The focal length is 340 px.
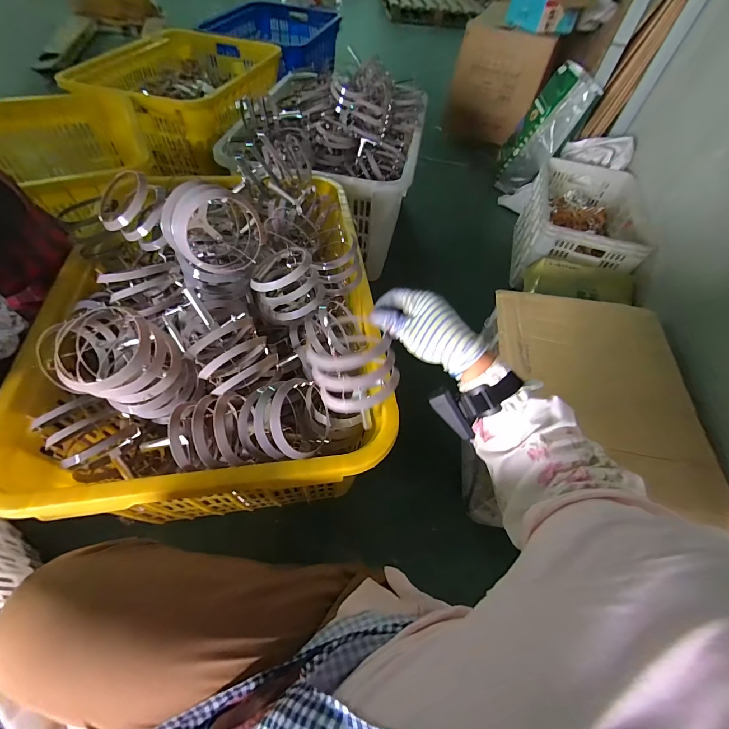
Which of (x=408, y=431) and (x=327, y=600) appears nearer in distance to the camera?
(x=327, y=600)

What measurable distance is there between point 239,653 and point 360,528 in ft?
1.496

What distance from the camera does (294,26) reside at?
6.709 feet

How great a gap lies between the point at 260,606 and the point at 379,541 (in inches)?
18.01

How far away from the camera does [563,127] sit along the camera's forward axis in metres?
1.413

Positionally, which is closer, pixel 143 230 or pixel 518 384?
pixel 518 384

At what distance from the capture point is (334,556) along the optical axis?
0.731 metres

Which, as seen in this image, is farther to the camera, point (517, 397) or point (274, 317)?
point (274, 317)

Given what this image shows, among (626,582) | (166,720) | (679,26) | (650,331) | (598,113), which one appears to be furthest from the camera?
(598,113)

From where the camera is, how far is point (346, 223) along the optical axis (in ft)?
2.666

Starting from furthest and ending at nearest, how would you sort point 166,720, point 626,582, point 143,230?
1. point 143,230
2. point 166,720
3. point 626,582

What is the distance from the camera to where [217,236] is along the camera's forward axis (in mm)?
531

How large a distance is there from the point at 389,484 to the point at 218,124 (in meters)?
1.419

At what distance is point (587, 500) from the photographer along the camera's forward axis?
301 millimetres

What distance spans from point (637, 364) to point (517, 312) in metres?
0.311

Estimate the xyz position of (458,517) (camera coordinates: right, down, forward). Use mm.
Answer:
(224, 364, 808)

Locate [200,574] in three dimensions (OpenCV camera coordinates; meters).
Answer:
(-0.172, 0.221, 0.356)

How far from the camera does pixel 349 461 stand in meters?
0.481

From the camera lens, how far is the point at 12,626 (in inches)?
11.69

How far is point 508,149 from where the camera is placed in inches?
64.04

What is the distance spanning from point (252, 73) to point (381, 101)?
74.3cm

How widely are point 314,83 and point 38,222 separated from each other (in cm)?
98.2

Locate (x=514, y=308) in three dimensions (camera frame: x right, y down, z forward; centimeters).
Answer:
(37.0, -13.7, 83.4)
